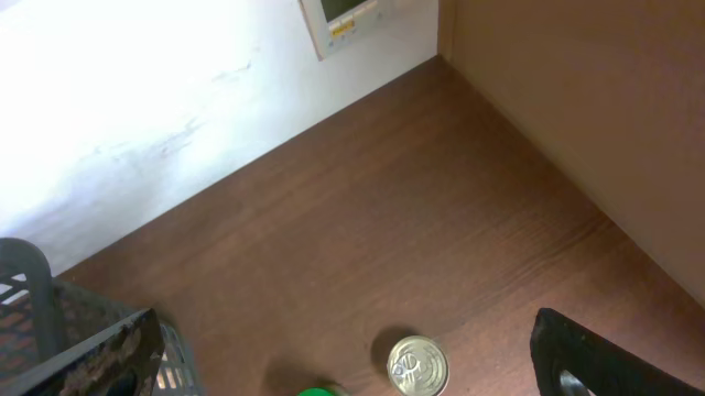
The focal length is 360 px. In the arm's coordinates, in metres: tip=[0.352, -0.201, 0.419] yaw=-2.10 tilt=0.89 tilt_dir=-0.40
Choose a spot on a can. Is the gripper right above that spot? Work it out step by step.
Can: at (416, 363)
Where the gripper would land: (400, 360)
Error right in the image ≈ 0.019 m
Error up in the image ≈ -0.003 m
Image right, in the arm's axes = (cos(yaw), sin(yaw)) = (cos(-2.10), sin(-2.10)) = (-0.505, -0.863)
Image up, in the arm's axes = (-sin(yaw), cos(yaw)) = (0.863, -0.505)
Move = error right · image right + error up · image up = 0.019 · (-0.505, -0.863) + (-0.003) · (0.863, -0.505) = (-0.012, -0.015) m
Goal = tip + move = (0.352, -0.201) + (-0.012, -0.015) = (0.340, -0.216) m
Distance to move = √((-0.012)² + (-0.015)²) = 0.019 m
Lined up (within 0.02 m)? 0.019 < 0.02, so yes
